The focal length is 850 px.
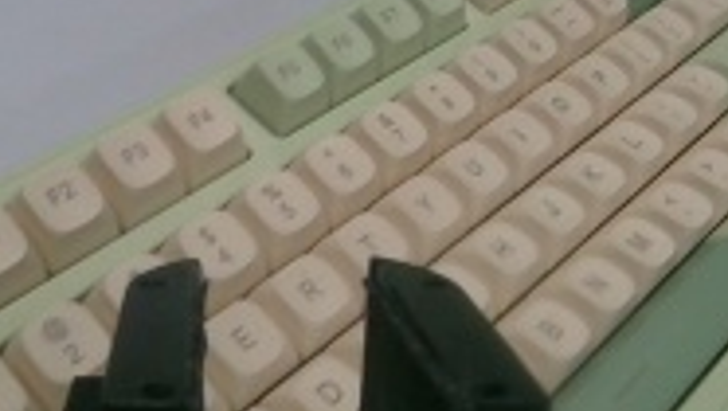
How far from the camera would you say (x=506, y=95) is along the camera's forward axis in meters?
0.232

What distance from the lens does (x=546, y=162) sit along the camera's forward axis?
0.734 feet

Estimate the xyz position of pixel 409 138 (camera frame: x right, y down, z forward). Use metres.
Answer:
(0.010, -0.015, 0.208)

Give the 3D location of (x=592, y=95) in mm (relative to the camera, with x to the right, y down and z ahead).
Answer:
(58, -28, 242)

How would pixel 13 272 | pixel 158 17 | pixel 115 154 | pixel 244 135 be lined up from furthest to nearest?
pixel 158 17 → pixel 244 135 → pixel 115 154 → pixel 13 272

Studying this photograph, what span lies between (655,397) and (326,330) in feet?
0.221

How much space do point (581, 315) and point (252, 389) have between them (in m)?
0.075

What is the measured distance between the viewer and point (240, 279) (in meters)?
0.171

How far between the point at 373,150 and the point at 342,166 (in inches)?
0.46

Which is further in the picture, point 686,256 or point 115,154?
point 686,256

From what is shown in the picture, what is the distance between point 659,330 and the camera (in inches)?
7.59

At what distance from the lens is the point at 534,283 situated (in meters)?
0.200

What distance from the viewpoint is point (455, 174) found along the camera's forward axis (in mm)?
207

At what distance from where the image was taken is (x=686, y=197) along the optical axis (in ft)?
0.731

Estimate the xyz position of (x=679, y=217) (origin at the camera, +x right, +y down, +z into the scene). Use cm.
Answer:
(7.2, 0.3, 21.8)

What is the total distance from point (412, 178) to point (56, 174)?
0.084 m

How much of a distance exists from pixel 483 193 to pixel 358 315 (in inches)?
1.83

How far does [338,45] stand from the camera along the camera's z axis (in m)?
0.218

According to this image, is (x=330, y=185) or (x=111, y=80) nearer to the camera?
(x=330, y=185)

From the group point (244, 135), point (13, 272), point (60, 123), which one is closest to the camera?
point (13, 272)

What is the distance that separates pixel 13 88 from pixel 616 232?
0.165 m

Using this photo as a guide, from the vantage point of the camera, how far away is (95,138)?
0.183 m

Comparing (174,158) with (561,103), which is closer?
(174,158)
